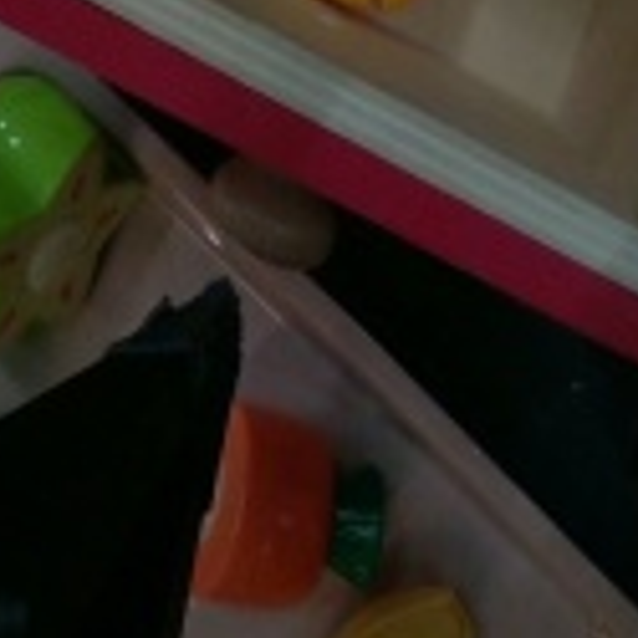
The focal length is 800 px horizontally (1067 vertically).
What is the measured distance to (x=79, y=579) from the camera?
0.273 feet

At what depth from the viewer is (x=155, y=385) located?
107 millimetres

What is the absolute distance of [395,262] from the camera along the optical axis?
8.63 inches

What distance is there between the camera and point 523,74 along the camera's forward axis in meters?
0.180
